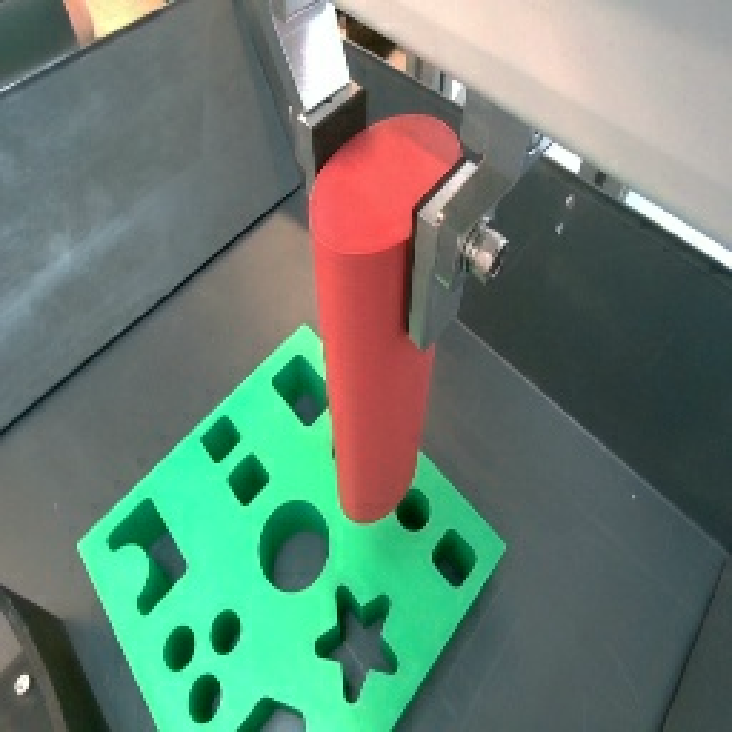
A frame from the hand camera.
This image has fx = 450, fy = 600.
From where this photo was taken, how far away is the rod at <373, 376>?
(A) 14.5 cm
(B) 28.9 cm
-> (A) 14.5 cm
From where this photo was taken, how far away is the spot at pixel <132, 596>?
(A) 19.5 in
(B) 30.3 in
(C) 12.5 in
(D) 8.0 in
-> (C) 12.5 in
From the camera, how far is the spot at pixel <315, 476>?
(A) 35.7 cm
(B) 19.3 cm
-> (A) 35.7 cm
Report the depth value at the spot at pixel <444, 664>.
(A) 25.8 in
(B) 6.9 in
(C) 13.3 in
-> (C) 13.3 in
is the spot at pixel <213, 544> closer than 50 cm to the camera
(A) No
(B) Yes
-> (B) Yes
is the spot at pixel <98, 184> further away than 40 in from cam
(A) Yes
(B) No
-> (B) No
